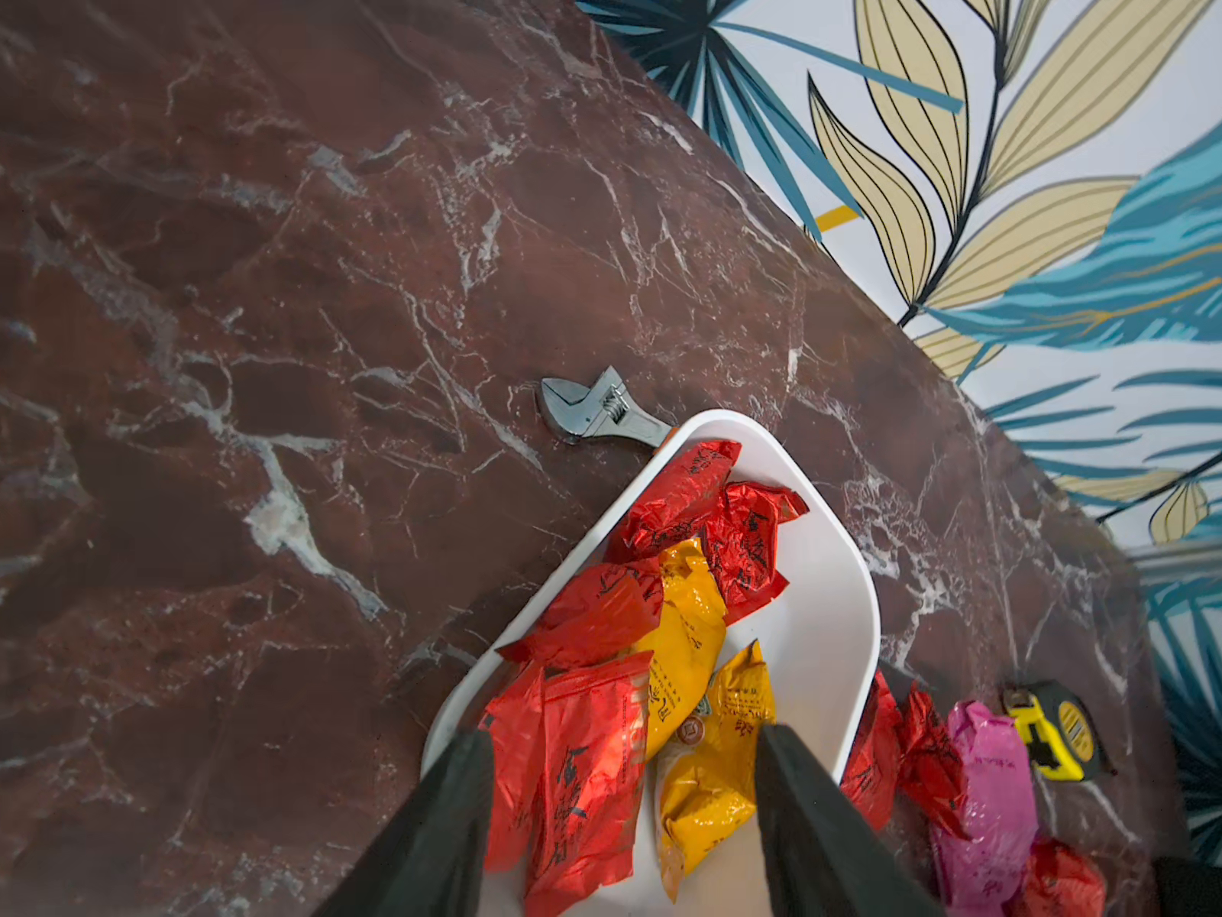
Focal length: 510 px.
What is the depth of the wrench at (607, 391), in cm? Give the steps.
Actual span ≈ 4.3 cm
Opposite edges: (604, 437), (609, 366)
Span in pixels = √((609 − 604)² + (437 − 366)²) = 71 px
Depth = focal length × actual span ÷ span in pixels = 510 × 4.3 ÷ 71 = 30.9 cm
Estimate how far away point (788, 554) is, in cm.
32.1
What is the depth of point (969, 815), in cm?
33.4
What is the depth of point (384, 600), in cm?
22.7
